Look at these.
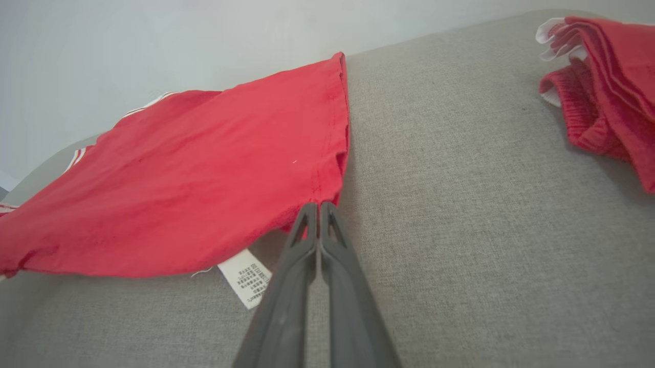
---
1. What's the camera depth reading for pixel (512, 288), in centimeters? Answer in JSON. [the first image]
{"value_cm": 12.1}
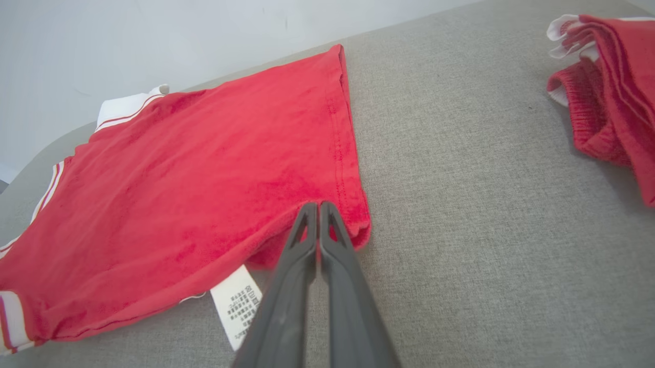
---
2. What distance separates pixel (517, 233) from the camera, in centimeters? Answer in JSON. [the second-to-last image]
{"value_cm": 13.5}
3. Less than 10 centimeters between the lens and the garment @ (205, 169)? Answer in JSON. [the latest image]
{"value": false}
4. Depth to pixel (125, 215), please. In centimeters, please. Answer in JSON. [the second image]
{"value_cm": 23.1}
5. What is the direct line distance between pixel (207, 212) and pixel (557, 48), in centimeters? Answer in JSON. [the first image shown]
{"value_cm": 28.2}
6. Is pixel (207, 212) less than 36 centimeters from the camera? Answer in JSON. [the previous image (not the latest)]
{"value": true}
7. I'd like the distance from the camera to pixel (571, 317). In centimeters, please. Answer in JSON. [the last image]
{"value_cm": 11.7}
